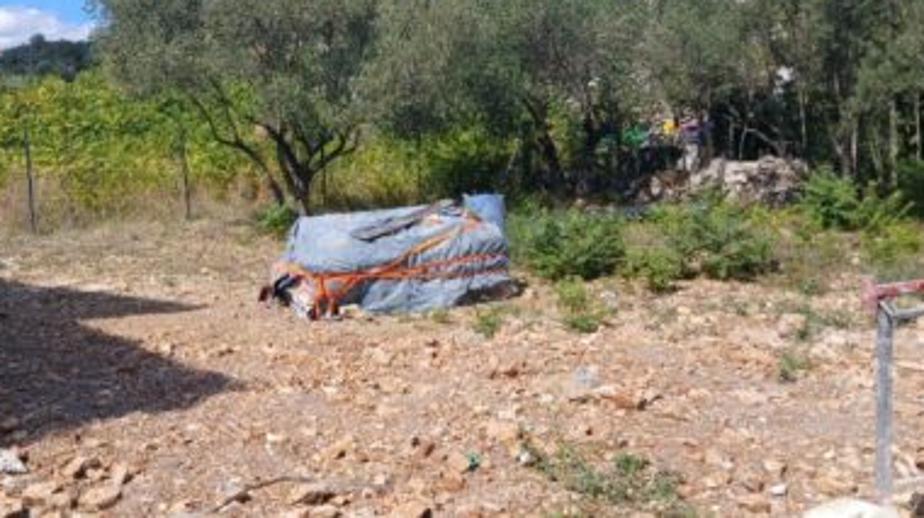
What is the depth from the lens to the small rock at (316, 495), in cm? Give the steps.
Edge pixels: (293, 494), (337, 494)
Physical size across the line of sight ≈ 18.4 cm
Size in the image = 337 − 293 = 44 px
Focal length ≈ 1170 px
Distance = focal length × physical size / size in the image = 1170 × 18.4 / 44 = 489.3 cm
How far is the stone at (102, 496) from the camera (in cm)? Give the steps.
Edge pixels: (77, 501), (121, 494)
Physical size across the line of sight ≈ 18.7 cm
Size in the image = √((121 − 77)² + (501 − 494)²) = 45 px
Distance = focal length × physical size / size in the image = 1170 × 18.7 / 45 = 486.2 cm
